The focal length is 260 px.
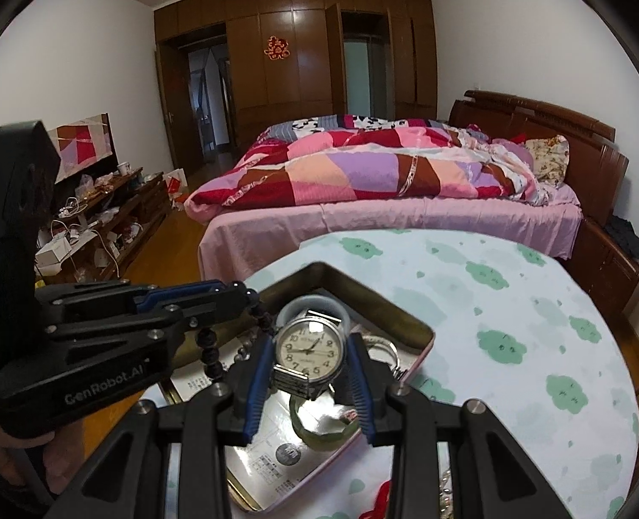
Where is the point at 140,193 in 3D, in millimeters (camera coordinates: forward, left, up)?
(1591, 1345, 522)

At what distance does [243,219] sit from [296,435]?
747mm

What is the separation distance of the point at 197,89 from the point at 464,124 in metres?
3.847

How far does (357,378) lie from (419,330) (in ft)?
0.468

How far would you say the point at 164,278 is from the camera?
4.356 ft

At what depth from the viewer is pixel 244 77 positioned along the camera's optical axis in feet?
8.103

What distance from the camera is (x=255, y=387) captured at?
7.8 centimetres

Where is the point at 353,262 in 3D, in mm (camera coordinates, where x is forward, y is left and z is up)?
(339, -45, -4)

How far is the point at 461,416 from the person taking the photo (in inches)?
2.43

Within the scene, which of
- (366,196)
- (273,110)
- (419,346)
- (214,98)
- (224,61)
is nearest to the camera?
(419,346)

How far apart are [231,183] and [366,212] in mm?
484

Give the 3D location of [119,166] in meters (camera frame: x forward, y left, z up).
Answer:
(1.399, 1.448, 0.712)

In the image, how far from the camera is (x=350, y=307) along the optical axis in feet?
0.904

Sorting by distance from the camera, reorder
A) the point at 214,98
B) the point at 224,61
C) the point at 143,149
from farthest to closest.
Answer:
the point at 214,98, the point at 224,61, the point at 143,149

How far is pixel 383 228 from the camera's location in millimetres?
859

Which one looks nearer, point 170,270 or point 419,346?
point 419,346

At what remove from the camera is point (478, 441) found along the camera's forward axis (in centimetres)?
4.8

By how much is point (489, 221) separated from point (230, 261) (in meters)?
0.999

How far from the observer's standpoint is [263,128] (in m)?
2.898

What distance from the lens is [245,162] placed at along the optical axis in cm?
121.5

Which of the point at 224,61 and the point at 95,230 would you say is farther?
the point at 224,61

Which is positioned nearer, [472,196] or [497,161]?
[472,196]

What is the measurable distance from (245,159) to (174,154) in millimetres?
2154
